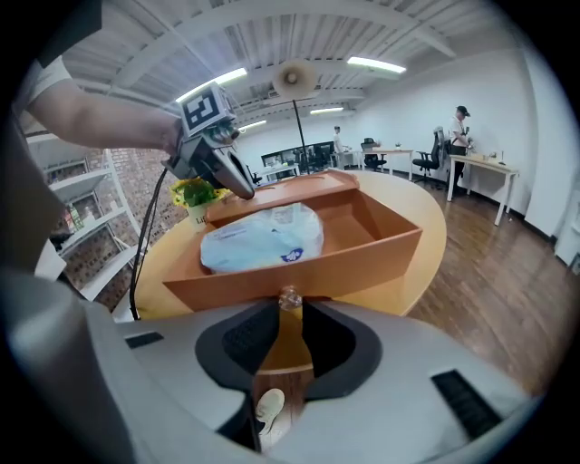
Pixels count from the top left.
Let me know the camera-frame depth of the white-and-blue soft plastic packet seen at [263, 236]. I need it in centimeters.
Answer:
13.3
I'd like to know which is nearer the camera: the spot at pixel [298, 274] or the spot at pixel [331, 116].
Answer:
spot at pixel [298, 274]
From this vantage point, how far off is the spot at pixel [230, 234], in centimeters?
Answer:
13.7
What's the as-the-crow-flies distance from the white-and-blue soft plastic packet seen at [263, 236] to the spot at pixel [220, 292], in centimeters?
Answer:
6.6
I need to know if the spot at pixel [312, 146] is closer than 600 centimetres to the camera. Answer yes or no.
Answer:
yes
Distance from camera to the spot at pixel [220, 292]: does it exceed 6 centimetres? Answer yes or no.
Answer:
yes
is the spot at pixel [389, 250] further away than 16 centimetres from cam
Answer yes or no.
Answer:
no
